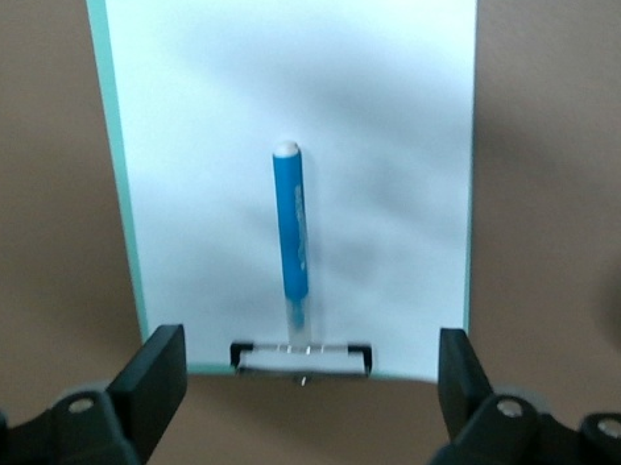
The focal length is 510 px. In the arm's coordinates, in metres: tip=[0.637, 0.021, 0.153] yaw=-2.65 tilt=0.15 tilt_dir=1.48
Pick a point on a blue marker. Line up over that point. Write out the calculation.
Blue marker: pixel (286, 153)
Spot straight below the gripper: (350, 199)
Error right in the picture ≈ -0.036 m
Error up in the picture ≈ 0.031 m
Picture right, in the arm's axes = (cos(yaw), sin(yaw)) = (cos(-2.65), sin(-2.65)) = (-0.882, -0.472)
Picture up, in the arm's axes = (-sin(yaw), cos(yaw)) = (0.472, -0.882)
Move = error right × picture right + error up × picture up = -0.036 × (-0.882, -0.472) + 0.031 × (0.472, -0.882) = (0.046, -0.010) m
New position = tip + move = (0.637, 0.021) + (0.046, -0.010) = (0.683, 0.011) m
Distance to move = √(0.046² + (-0.010)²) = 0.047 m
Lined up before the move (within 0.02 m)? 0.047 ≥ 0.02, so no
